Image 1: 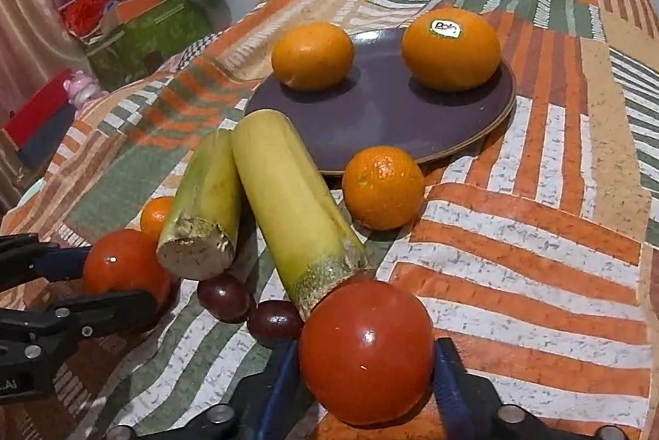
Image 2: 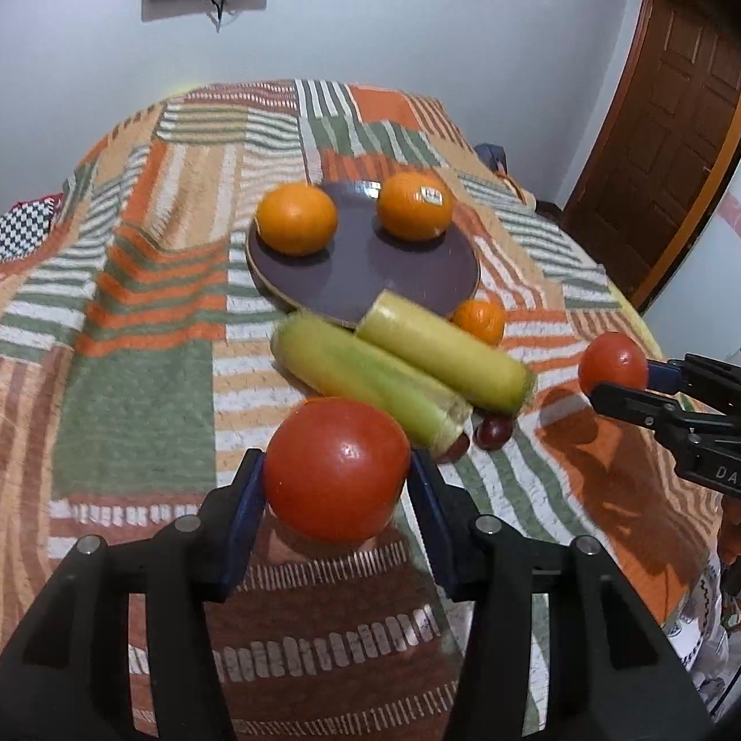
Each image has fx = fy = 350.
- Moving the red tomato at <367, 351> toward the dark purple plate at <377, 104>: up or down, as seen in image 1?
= up
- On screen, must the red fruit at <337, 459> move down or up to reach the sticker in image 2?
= up
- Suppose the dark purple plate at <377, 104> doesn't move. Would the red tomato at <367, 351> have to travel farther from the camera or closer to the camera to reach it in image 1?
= farther
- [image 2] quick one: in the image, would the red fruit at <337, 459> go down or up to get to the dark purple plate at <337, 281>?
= up
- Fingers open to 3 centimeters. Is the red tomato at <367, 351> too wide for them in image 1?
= Yes.
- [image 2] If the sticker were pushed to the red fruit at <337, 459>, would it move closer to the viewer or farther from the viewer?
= closer
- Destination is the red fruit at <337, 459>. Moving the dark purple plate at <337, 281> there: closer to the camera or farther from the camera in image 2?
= closer
